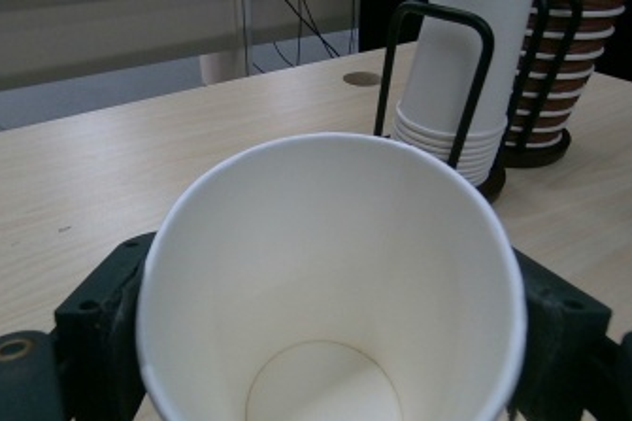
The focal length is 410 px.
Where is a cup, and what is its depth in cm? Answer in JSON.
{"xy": [329, 291], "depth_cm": 13.0}
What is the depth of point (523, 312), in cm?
6.8
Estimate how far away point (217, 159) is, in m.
0.360
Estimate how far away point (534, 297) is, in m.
0.071
